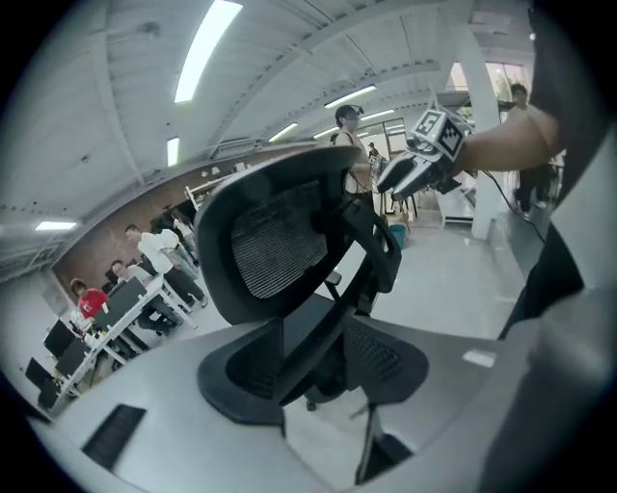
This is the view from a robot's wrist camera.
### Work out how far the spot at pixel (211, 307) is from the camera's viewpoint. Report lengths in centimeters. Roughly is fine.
Around 187 centimeters.

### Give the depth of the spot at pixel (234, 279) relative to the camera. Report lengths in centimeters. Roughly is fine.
It's roughly 15 centimeters from the lens.

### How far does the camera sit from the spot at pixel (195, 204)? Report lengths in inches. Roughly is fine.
It's roughly 131 inches from the lens.

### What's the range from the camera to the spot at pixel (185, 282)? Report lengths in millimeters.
Somewhere near 1787 millimeters.

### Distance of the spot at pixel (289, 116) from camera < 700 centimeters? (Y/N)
Y.

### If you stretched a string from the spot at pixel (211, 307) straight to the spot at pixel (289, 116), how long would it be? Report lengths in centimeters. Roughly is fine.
Approximately 503 centimeters.

